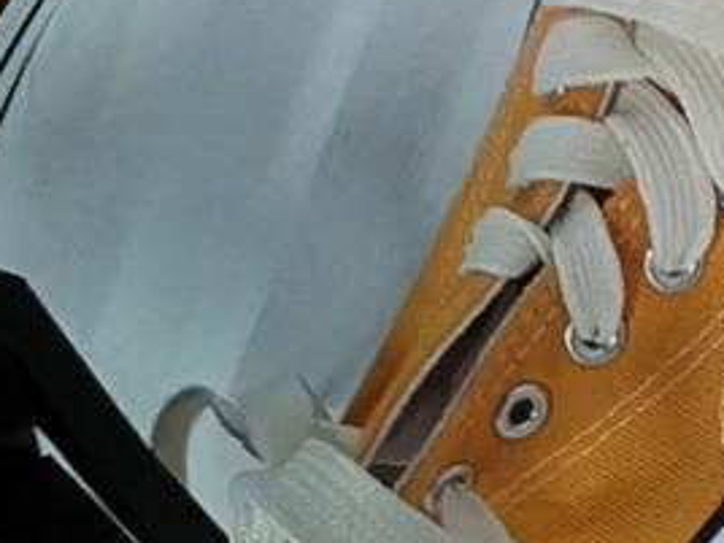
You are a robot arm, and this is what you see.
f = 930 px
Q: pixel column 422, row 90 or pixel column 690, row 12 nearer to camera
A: Pixel column 690, row 12
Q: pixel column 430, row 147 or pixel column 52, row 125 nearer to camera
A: Pixel column 430, row 147
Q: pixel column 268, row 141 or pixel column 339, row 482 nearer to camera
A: Pixel column 339, row 482
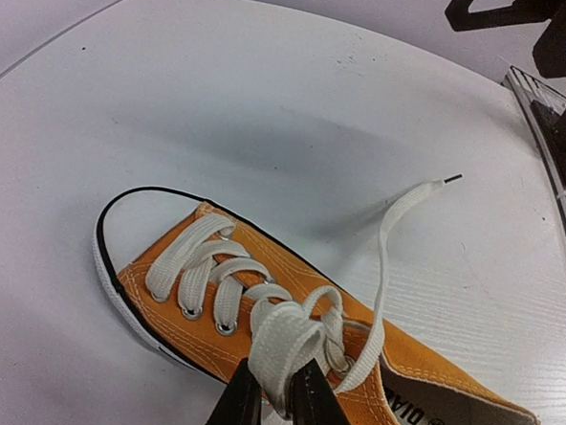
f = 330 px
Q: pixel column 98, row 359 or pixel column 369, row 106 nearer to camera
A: Pixel column 98, row 359
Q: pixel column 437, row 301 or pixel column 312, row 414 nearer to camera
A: Pixel column 312, row 414
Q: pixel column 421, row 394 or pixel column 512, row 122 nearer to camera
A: Pixel column 421, row 394
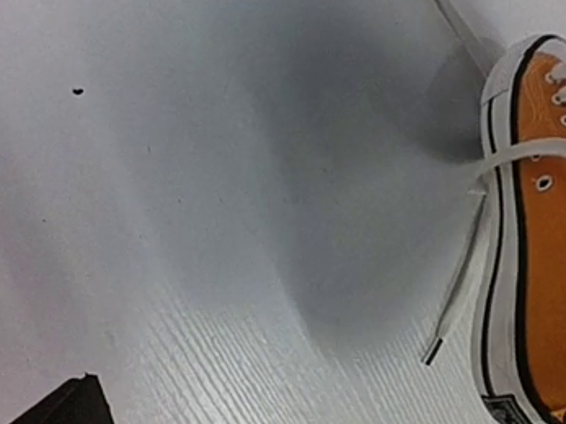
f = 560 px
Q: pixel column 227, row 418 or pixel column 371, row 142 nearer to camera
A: Pixel column 227, row 418
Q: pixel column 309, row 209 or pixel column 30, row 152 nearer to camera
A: Pixel column 30, row 152
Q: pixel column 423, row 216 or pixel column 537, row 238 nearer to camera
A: Pixel column 537, row 238
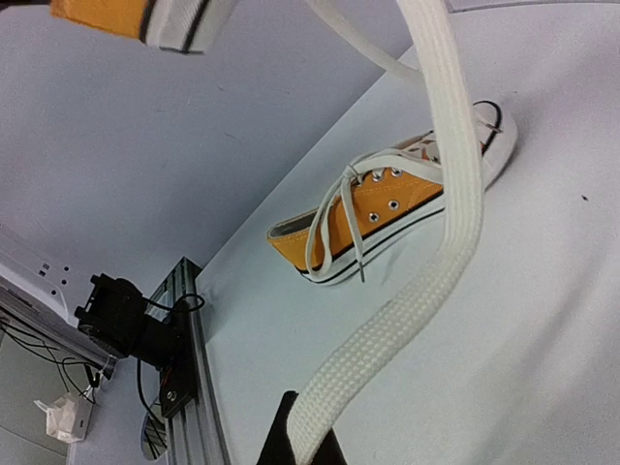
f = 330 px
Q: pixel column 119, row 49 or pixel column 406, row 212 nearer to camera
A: Pixel column 406, row 212
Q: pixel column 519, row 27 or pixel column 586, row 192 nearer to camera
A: Pixel column 586, row 192
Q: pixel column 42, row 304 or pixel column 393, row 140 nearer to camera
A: Pixel column 393, row 140
